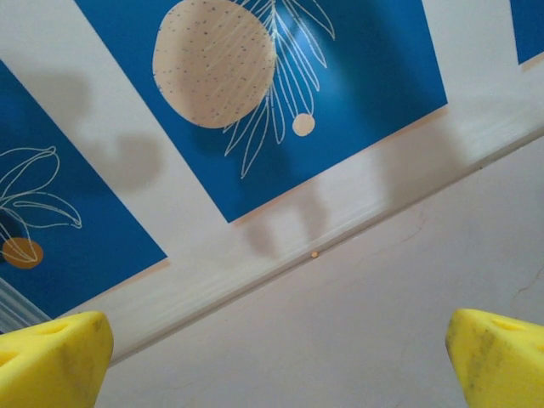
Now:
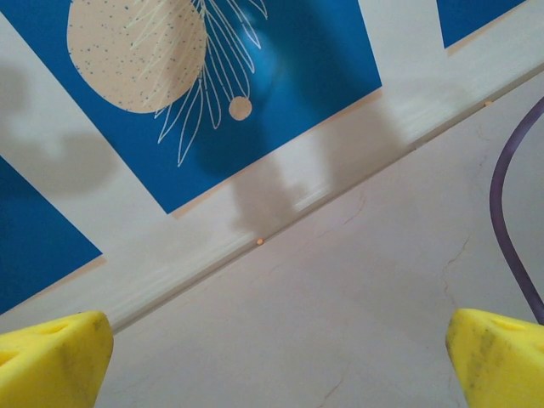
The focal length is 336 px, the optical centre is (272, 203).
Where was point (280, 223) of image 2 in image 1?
[335, 238]
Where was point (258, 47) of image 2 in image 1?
[325, 66]
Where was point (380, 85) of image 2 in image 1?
[445, 102]
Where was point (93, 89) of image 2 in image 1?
[171, 106]
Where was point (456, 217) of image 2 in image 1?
[527, 242]
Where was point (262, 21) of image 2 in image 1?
[329, 42]
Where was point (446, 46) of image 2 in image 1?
[521, 62]
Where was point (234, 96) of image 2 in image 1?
[298, 113]
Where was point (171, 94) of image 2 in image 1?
[239, 111]
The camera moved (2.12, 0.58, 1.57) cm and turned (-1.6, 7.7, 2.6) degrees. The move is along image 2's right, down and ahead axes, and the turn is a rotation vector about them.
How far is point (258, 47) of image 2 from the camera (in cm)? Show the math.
Match in image 1: (325, 66)
Lens distortion: small
With the camera's turn undone = (325, 66) rotated by (1.6, -7.7, -2.6) degrees = (273, 55)
Shift in x = 273 - 258 = 15 px
Pixels from centre = 273 - 272 = 1 px
Depth = (focal length * move right - pixels from centre * move ahead) / shift = (336 * 2.12 - 1 * 1.57) / 15 = (712.32 - 1.57) / 15 = 710.75 / 15 = 47.4 cm
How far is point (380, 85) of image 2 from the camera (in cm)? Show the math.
Match in image 1: (445, 102)
Lens distortion: small
With the camera's turn undone = (445, 102) rotated by (1.6, -7.7, -2.6) degrees = (388, 91)
Shift in x = 388 - 380 = 8 px, too small to triangulate
Depth ≈ 55.6 cm
